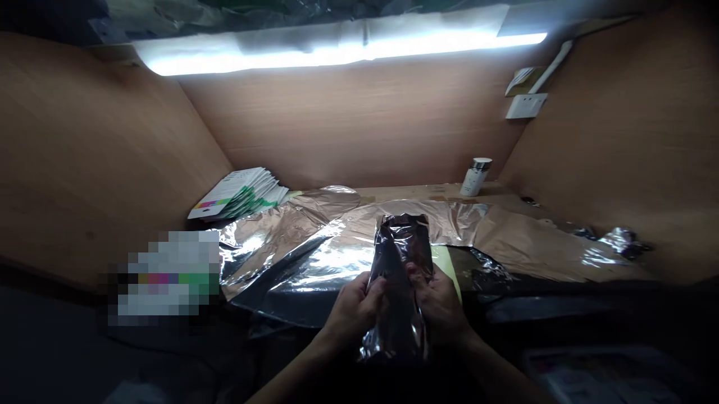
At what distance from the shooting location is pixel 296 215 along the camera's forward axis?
2.111 ft

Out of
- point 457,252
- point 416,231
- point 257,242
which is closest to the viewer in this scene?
point 416,231

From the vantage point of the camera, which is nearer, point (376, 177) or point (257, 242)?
point (257, 242)

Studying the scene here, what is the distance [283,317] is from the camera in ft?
1.16

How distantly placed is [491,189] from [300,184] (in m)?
0.85

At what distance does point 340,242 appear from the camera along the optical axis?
514 mm

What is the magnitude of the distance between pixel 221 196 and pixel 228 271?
32.1cm

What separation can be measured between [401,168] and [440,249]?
45.6 centimetres

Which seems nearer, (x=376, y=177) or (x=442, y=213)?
(x=442, y=213)

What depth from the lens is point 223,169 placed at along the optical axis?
2.300ft

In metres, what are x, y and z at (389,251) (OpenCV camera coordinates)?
(0.049, 0.124, 0.327)

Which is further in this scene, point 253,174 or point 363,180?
point 363,180

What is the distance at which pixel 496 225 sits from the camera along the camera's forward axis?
0.52 metres

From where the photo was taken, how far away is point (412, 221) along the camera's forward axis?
0.34 meters

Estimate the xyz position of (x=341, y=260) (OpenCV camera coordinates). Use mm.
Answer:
(-56, 205, 453)

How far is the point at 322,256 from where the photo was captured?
1.541 feet

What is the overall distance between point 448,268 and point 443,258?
3.3 centimetres

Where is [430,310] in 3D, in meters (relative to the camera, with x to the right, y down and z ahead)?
(0.100, 0.220, 0.265)

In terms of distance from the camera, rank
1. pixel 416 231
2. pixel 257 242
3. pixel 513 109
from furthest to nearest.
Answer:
pixel 513 109 → pixel 257 242 → pixel 416 231

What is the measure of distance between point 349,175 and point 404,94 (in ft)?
1.39

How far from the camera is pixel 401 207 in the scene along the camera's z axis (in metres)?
0.65

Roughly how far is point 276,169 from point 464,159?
81.4cm

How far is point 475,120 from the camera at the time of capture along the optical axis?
604 mm
